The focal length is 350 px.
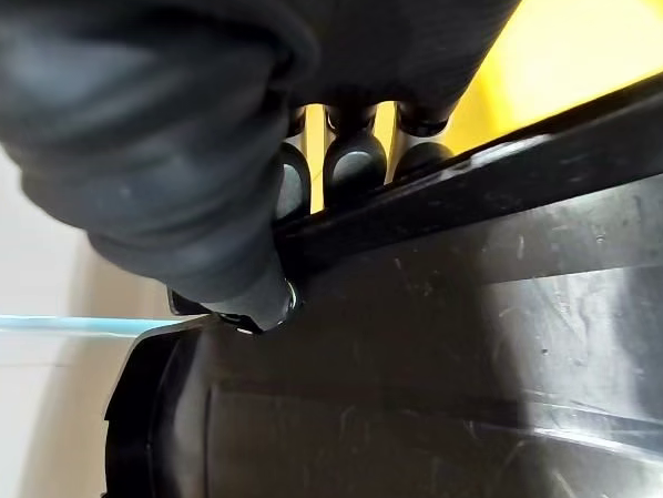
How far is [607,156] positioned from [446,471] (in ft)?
0.303

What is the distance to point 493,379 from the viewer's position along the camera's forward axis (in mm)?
99

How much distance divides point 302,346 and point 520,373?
0.228ft

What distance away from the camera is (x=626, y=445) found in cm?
8.3

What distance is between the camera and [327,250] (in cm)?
11.7

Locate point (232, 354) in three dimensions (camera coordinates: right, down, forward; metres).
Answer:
(-0.041, 0.044, 0.143)

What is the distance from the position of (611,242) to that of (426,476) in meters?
0.082

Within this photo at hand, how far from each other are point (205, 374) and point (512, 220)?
13.3 centimetres

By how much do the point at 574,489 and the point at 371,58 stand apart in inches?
4.43

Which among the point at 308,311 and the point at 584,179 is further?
the point at 308,311

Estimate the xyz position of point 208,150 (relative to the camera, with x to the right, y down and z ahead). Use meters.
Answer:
(-0.019, -0.016, 0.056)

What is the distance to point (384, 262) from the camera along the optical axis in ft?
0.378

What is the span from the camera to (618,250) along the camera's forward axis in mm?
90

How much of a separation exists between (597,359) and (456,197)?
2.14 inches

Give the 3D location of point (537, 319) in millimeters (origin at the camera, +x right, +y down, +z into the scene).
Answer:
(56, 19, 96)

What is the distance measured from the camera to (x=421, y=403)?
106 mm

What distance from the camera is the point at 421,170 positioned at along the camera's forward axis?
0.315 feet

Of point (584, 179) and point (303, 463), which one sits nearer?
point (584, 179)

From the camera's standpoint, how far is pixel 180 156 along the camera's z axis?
5.4cm

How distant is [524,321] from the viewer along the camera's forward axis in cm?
9.8
